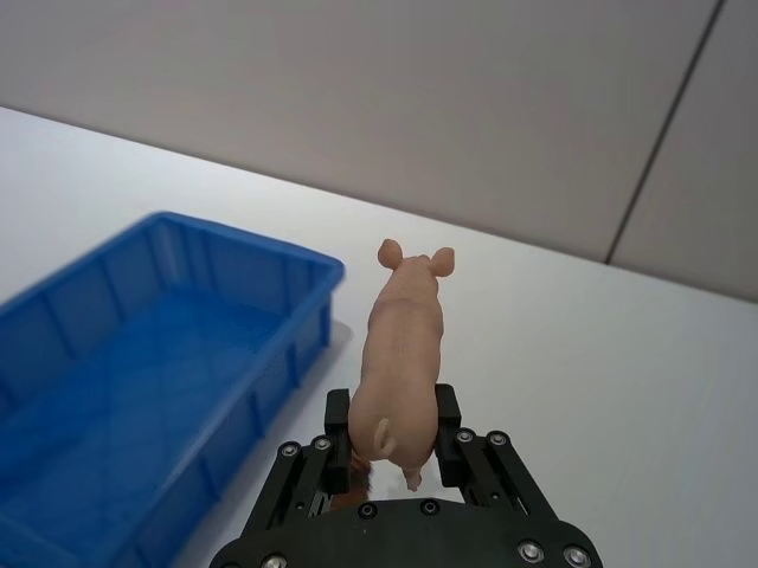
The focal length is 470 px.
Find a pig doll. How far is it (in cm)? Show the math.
Location: (405, 346)
Edges: (360, 370), (437, 378)
Size in pixels = √((437 − 360)² + (378 − 370)²) = 77 px
Real size ≈ 2.8 cm
Distance = focal length × real size / size in pixels = 470 × 2.8 / 77 = 17.1 cm
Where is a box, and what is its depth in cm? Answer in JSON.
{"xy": [155, 356], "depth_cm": 35.3}
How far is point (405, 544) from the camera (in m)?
0.10
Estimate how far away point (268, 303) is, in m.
0.39
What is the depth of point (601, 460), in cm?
31.0
